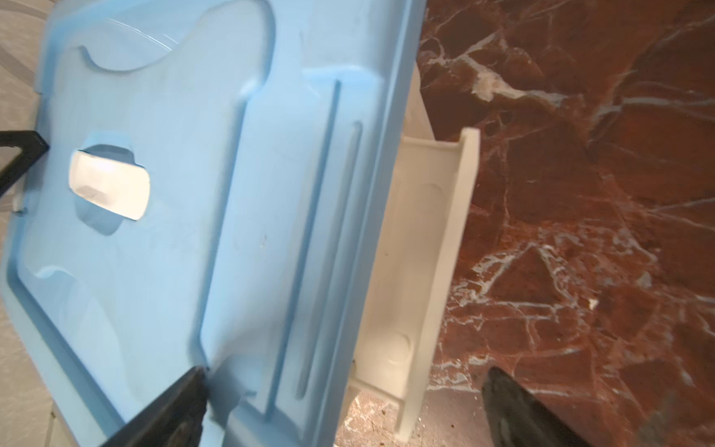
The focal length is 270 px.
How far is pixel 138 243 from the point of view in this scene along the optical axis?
4.86 inches

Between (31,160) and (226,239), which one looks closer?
(226,239)

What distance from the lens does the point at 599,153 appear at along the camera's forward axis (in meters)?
0.196

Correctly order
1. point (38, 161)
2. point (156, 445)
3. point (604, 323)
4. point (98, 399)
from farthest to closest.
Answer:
1. point (38, 161)
2. point (604, 323)
3. point (98, 399)
4. point (156, 445)

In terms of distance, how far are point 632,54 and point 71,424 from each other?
0.390 metres

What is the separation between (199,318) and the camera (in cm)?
9.7

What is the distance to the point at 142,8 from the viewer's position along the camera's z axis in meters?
0.150

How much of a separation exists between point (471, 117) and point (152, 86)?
22.2cm

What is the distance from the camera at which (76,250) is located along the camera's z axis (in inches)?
6.16

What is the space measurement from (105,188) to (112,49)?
0.289ft

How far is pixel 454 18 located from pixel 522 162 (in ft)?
0.444

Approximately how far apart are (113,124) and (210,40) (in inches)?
3.50

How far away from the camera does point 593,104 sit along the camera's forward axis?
0.656 feet

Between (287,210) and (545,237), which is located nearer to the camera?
(287,210)

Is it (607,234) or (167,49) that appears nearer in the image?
(167,49)

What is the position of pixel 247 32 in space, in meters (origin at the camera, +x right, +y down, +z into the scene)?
(-0.041, -0.065, 0.098)

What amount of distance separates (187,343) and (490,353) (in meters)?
0.206

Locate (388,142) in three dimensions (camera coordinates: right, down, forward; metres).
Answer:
(0.008, -0.020, 0.074)

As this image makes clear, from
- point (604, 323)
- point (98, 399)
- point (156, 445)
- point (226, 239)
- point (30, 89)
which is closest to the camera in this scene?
point (156, 445)

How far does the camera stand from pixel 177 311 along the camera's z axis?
0.104 meters

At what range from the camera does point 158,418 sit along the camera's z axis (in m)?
0.068

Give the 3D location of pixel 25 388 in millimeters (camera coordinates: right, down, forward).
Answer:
(-698, 323, 534)

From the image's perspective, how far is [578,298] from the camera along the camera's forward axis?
0.195m
